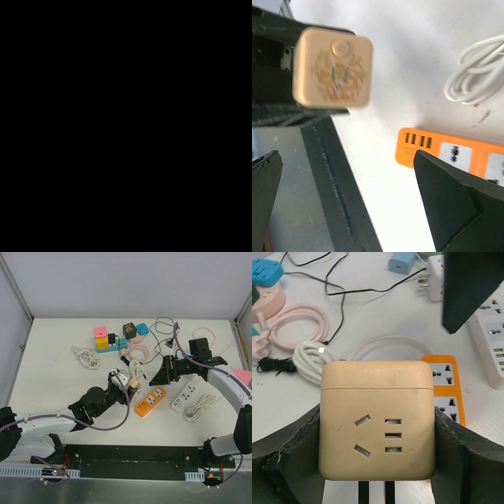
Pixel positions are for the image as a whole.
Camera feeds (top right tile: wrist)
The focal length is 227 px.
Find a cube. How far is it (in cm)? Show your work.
Position in the image: (333, 68)
Edges: (329, 108), (335, 31)
Apparent size = √((335 - 329)² + (108 - 31)²) = 77 px
Real size ≈ 5.6 cm
Distance = focal length × real size / apparent size = 227 × 5.6 / 77 = 16.5 cm
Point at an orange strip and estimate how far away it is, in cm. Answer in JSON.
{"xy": [484, 160], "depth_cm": 21.7}
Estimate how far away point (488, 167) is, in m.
0.21
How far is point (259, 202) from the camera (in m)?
0.11
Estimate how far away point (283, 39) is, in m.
0.20
